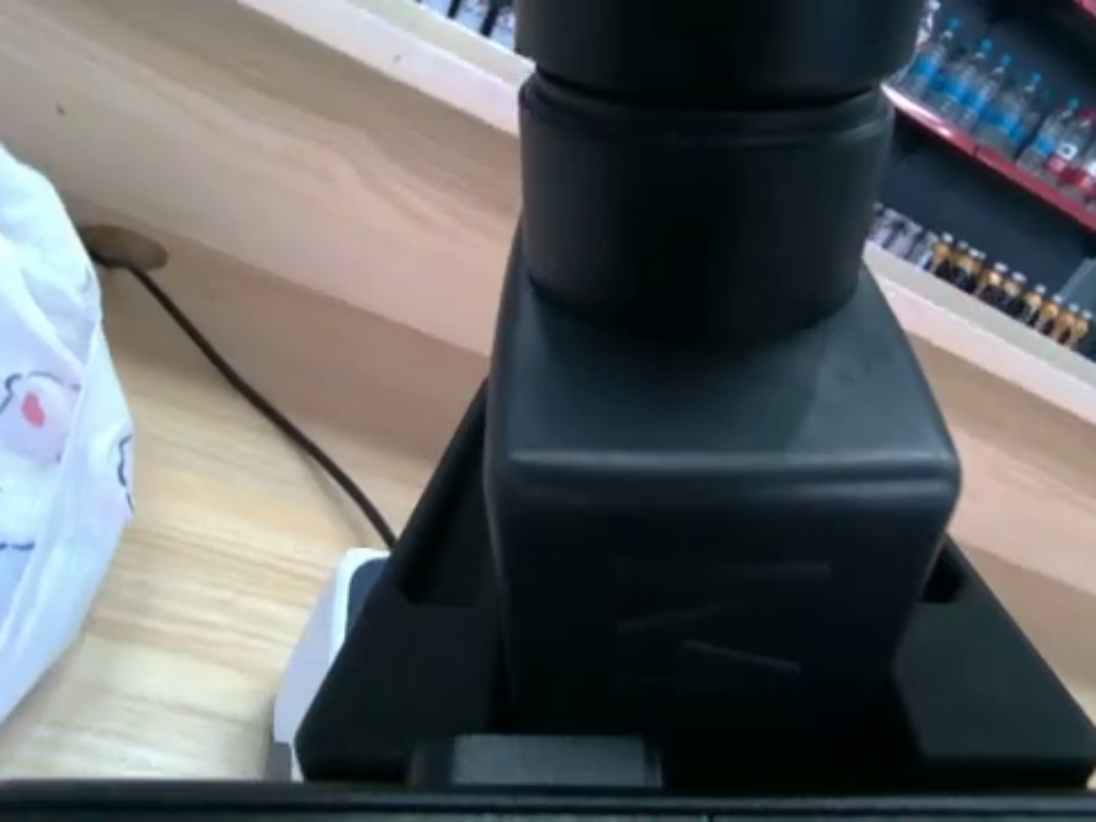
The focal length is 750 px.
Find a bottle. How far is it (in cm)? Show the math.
Location: (1062, 167)
Edge pixels: (1055, 183), (1083, 113)
Apparent size = sqrt((1083 - 1055)^2 + (183 - 113)^2) = 75 px
Real size ≈ 18.6 cm
Distance from the camera = focal length * real size / apparent size = 750 * 18.6 / 75 = 186.0 cm
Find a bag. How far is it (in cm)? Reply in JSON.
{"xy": [1, 418], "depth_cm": 24.2}
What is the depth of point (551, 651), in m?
0.066
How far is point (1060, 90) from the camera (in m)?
1.905
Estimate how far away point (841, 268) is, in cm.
6.8
